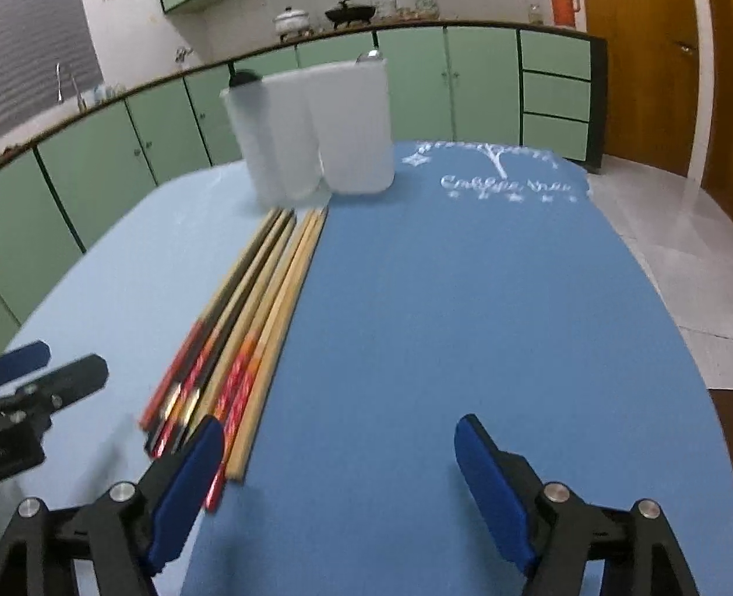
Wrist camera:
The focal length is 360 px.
### How far away does the surface at column 382, row 49 sit from the point where this was shot?
155.2 cm

### Could you estimate how far the surface at column 197, row 566 is from the camera?
9.7 cm

### Depth-wise, which is further back, the surface at column 228, row 309 or the surface at column 55, row 397?
the surface at column 228, row 309

### What's the depth of the surface at column 95, row 338 in this frame?
21.5 cm

### I'm trying to tell which is farther from the camera, the surface at column 96, row 472 or the surface at column 106, row 407.
the surface at column 106, row 407

